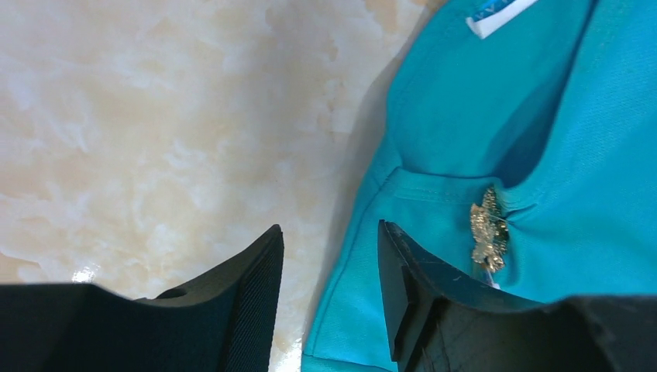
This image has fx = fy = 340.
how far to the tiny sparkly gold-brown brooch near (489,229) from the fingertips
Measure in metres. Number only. 0.084
